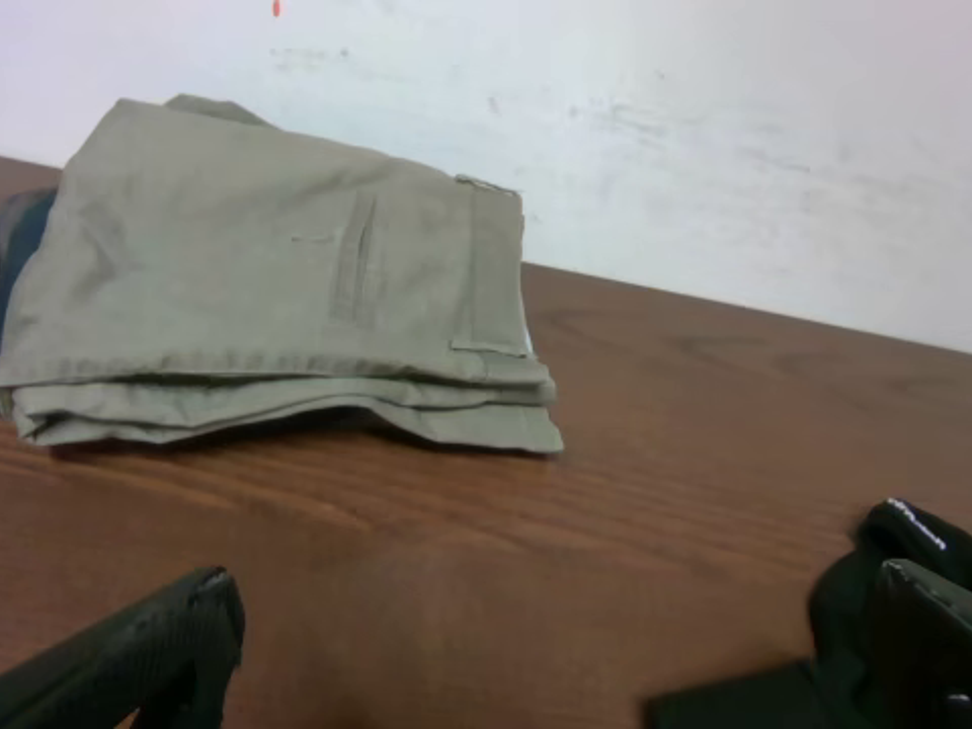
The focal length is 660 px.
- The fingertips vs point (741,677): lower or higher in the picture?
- Higher
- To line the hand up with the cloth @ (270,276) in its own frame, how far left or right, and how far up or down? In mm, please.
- Left 154 mm, then down 40 mm
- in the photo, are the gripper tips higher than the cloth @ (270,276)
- No
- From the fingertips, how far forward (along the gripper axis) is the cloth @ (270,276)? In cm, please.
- Approx. 26.8 cm
